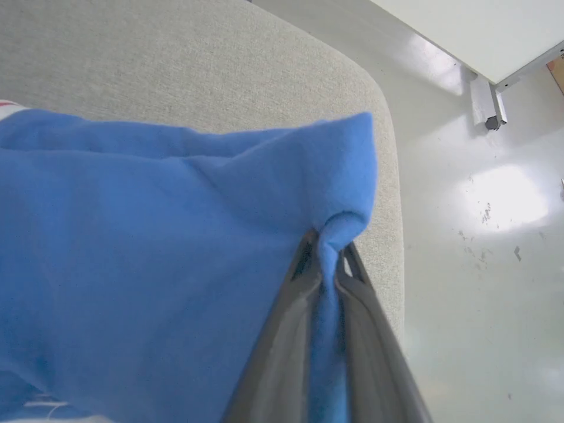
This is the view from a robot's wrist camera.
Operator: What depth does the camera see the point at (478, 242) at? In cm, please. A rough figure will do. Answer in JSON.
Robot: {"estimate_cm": 96}
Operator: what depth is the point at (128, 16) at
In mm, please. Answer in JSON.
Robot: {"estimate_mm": 229}
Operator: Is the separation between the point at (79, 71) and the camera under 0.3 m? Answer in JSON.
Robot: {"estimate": true}
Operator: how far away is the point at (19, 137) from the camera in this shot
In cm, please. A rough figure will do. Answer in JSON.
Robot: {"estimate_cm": 14}
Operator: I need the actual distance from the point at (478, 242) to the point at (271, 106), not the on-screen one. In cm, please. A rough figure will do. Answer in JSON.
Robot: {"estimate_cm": 101}
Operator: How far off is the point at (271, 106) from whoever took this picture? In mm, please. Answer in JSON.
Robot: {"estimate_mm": 268}
